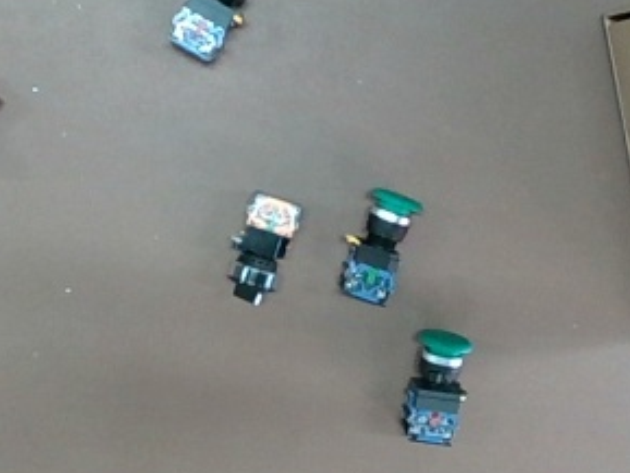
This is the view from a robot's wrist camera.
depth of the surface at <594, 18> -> It's 62.4 cm away.
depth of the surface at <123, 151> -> It's 59.9 cm away.
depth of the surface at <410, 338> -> It's 63.9 cm away.
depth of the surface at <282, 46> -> It's 60.2 cm away.
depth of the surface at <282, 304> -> It's 62.5 cm away.
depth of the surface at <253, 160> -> It's 61.0 cm away.
